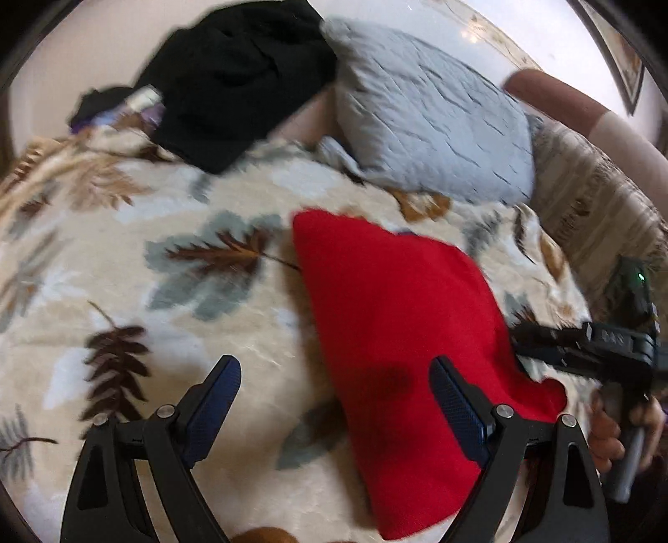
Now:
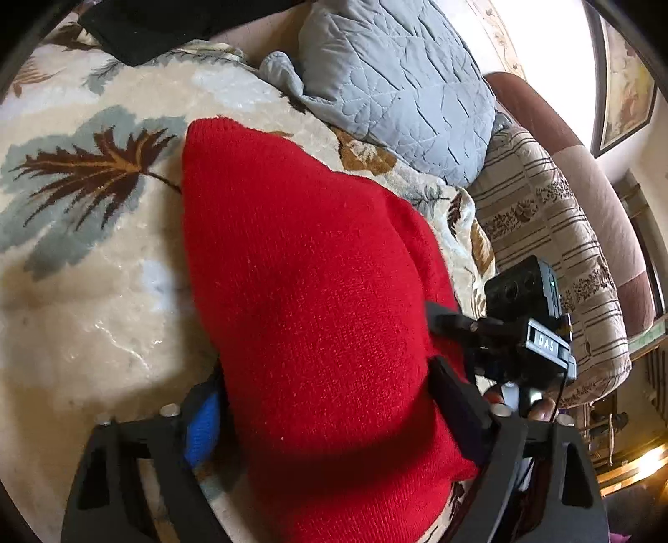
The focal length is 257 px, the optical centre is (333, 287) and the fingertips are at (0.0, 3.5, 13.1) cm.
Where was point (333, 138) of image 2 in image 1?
[393, 200]
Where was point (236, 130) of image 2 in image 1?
[321, 218]
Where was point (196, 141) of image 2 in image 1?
[298, 232]
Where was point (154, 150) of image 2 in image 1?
[264, 240]
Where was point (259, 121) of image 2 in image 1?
[333, 204]
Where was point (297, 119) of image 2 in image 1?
[360, 193]
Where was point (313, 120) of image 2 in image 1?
[373, 190]
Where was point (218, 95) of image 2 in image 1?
[296, 190]
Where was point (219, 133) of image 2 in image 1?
[312, 223]
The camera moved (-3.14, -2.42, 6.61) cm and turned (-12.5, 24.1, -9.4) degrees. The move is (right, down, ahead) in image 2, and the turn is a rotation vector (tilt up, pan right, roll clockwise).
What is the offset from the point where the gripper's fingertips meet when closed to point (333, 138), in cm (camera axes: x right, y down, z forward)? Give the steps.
In image 1: (393, 200)
Lens distortion: too large to triangulate
Estimated depth ~ 26.3 cm
Right of the camera ~ 0.0 cm
Down from the camera ~ -17.5 cm
Offset = (right, down, depth) - fingertips = (0.0, -17.5, 26.3) - (0.0, 3.5, 13.1) = (0.0, -21.0, 13.2) cm
Would the fingertips close on that exact spot? no
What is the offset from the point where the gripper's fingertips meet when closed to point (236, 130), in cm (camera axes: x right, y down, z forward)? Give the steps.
In image 1: (321, 218)
Lens distortion: too large to triangulate
Estimated depth ~ 12.3 cm
Right of the camera ~ -5.8 cm
Down from the camera ~ -9.3 cm
Offset = (right, down, depth) - fingertips = (-5.8, -9.3, 12.3) - (0.0, 3.5, 13.1) = (-5.8, -12.8, -0.8) cm
Would the fingertips close on that exact spot? no
